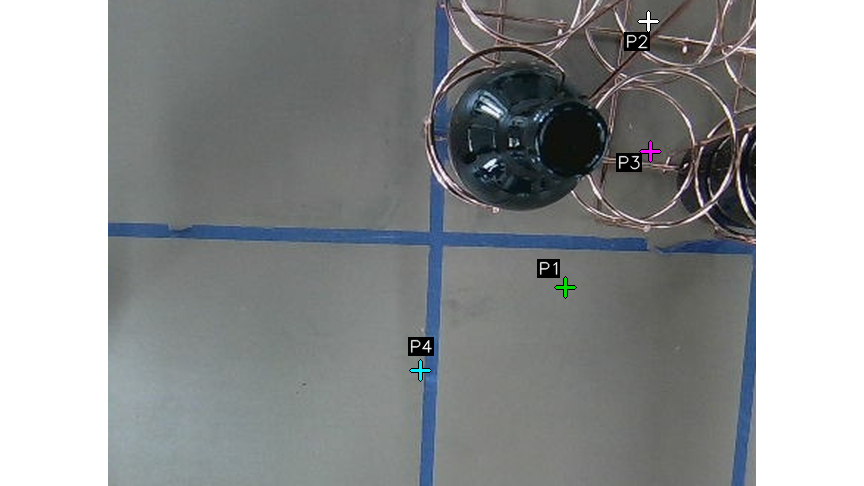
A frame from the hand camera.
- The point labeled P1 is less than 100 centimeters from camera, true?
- yes
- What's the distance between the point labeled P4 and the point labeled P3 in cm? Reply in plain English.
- 23.0 centimeters
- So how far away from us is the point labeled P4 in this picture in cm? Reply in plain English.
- Somewhere near 49.9 centimeters.
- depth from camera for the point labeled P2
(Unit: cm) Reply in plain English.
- I'd say 49.1 centimeters.
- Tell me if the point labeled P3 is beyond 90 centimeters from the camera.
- no
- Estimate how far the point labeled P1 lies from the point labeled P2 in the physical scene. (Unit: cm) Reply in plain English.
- About 19.5 centimeters, straight-line.
